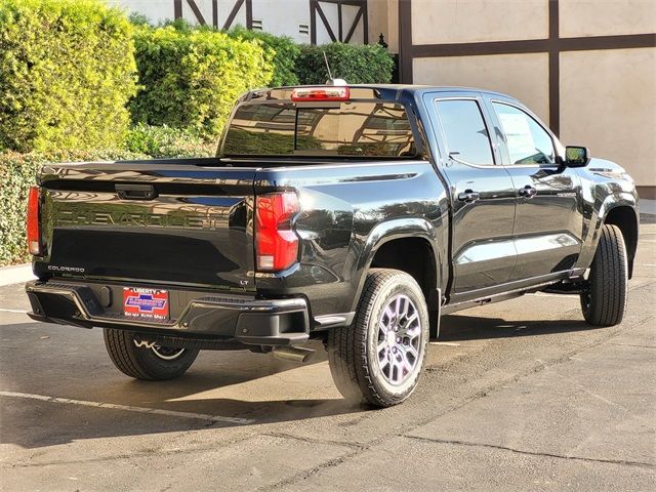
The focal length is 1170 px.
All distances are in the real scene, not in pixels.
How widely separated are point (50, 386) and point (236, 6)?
1843cm

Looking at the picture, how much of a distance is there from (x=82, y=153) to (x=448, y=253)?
8.06 meters

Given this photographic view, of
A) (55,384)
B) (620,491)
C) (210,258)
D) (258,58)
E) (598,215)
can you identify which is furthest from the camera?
(258,58)

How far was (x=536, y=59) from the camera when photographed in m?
22.6

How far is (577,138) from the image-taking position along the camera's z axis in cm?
2245

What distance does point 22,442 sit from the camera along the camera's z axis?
20.4ft

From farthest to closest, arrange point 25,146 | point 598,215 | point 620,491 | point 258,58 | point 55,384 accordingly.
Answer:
point 258,58 > point 25,146 > point 598,215 > point 55,384 > point 620,491

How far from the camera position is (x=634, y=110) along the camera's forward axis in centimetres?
2172

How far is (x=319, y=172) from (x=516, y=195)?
7.29 feet

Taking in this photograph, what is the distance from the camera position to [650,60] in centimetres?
2145

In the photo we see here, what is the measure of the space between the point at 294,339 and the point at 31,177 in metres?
8.03

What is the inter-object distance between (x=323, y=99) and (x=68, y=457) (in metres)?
3.04

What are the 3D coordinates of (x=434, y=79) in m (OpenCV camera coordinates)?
(2.16, -3.40, 23.78)

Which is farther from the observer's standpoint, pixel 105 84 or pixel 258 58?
pixel 258 58

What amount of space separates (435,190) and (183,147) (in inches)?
375

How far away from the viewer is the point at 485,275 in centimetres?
777

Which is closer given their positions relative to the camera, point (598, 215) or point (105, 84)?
point (598, 215)

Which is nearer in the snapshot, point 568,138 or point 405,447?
point 405,447

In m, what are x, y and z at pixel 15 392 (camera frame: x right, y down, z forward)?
(-1.99, 0.93, 7.42)

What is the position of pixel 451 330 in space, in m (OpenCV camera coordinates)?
(0.98, 0.67, 9.29)

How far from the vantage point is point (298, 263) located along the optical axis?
6121 mm

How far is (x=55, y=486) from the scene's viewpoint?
5.44m

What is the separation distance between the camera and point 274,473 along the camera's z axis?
5.56 metres
